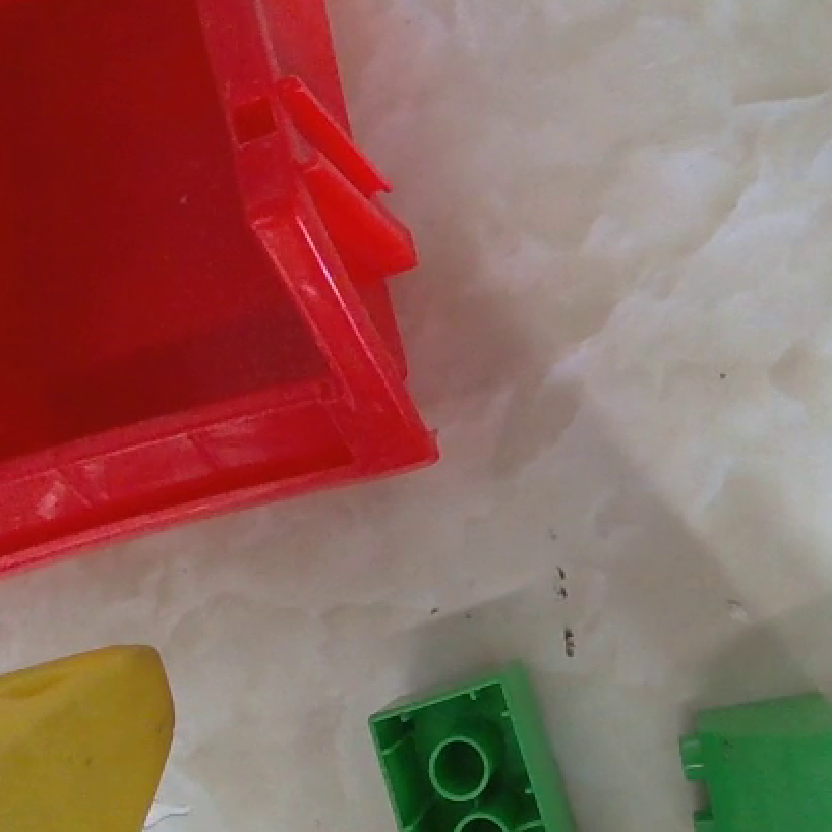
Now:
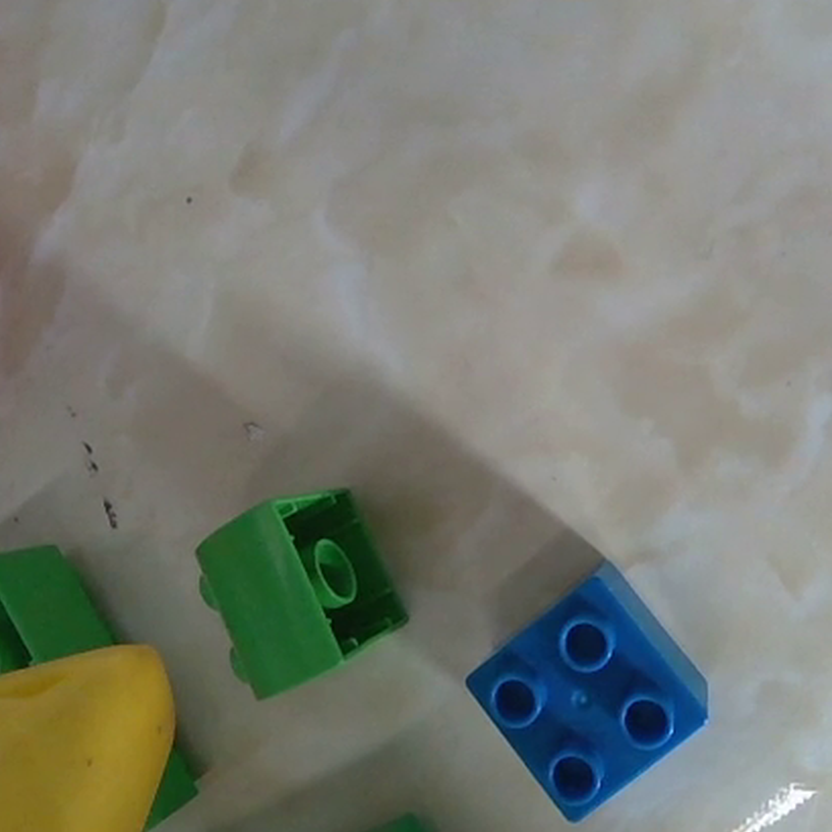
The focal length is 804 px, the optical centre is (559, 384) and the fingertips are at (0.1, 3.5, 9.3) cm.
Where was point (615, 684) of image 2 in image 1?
out of view
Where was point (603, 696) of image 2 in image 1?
out of view
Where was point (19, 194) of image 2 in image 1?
[549, 311]
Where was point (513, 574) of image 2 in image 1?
out of view
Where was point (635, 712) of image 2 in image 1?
out of view
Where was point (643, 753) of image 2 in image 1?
out of view
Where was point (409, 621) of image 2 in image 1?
out of view
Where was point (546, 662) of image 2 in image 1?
out of view
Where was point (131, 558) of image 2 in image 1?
[580, 690]
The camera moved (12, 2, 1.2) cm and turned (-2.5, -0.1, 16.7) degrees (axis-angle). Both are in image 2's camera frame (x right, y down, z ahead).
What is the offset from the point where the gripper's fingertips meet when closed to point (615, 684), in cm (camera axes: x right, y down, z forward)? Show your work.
Match in image 1: out of view, so can't triangulate
Depth ≈ 13.7 cm
Right of the camera = (x - centre x) · depth / focal length = (615 - 559) · 13.7 / 804 = 1.0 cm
Down from the camera = (y - centre y) · depth / focal length = (684 - 384) · 13.7 / 804 = 5.1 cm
Offset = (right, down, depth) - fingertips = (1.0, 5.1, 13.7) - (0.1, 3.5, 9.3) = (0.9, 1.6, 4.4) cm
Between the fingers? no
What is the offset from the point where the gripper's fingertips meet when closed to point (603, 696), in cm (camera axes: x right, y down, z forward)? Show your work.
Match in image 1: out of view, so can't triangulate
Depth ≈ 13.7 cm
Right of the camera = (x - centre x) · depth / focal length = (603 - 559) · 13.7 / 804 = 0.7 cm
Down from the camera = (y - centre y) · depth / focal length = (696 - 384) · 13.7 / 804 = 5.3 cm
Offset = (right, down, depth) - fingertips = (0.7, 5.3, 13.7) - (0.1, 3.5, 9.3) = (0.6, 1.8, 4.4) cm
Between the fingers? no
